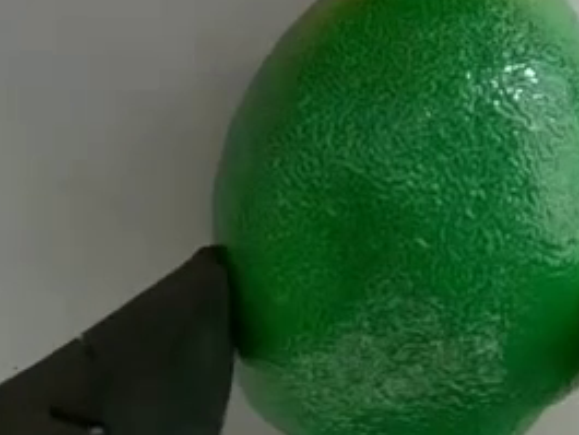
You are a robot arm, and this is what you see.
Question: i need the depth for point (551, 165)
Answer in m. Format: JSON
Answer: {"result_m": 0.086}

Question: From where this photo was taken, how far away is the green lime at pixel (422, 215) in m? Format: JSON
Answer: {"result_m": 0.087}

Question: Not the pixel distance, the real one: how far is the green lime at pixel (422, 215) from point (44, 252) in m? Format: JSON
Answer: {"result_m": 0.090}

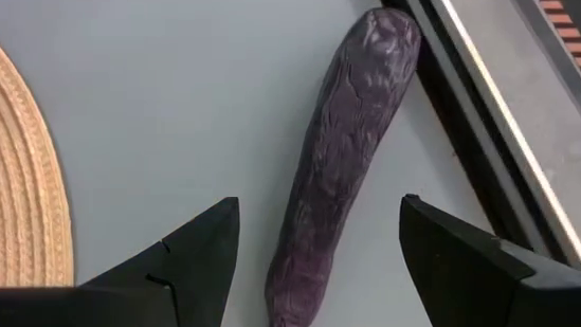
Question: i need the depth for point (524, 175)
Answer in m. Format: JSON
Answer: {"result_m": 0.159}

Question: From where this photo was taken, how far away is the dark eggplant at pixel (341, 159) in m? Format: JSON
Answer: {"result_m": 0.140}

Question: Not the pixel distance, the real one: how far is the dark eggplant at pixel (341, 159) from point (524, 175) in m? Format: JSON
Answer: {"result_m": 0.091}

